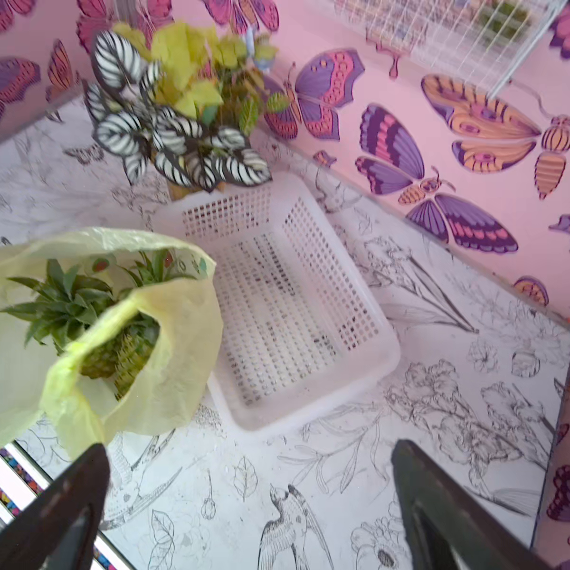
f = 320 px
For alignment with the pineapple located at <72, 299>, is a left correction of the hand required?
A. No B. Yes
B

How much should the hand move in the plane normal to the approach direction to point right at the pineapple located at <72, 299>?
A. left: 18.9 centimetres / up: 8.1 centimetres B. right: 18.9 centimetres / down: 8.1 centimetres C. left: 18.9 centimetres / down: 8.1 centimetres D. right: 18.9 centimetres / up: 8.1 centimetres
C

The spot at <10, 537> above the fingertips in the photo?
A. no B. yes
A

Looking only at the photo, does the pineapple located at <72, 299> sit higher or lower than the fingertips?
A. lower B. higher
B

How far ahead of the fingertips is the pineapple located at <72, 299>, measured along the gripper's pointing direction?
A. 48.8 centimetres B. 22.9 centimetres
B

